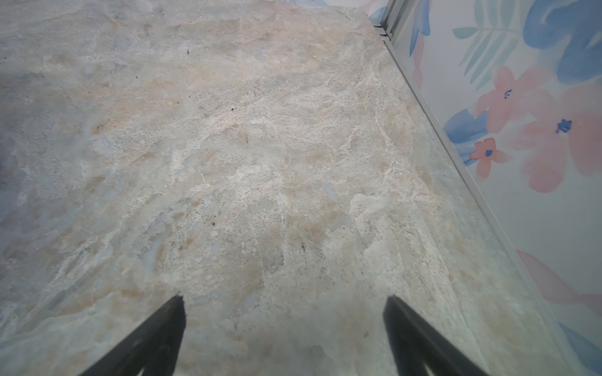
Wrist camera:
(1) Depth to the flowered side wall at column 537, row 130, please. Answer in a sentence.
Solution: I'd estimate 22.9cm.
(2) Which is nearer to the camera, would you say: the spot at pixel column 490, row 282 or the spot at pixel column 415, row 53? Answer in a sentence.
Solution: The spot at pixel column 490, row 282 is nearer.
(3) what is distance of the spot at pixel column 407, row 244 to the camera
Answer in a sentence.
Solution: The spot at pixel column 407, row 244 sits about 19.4cm away.
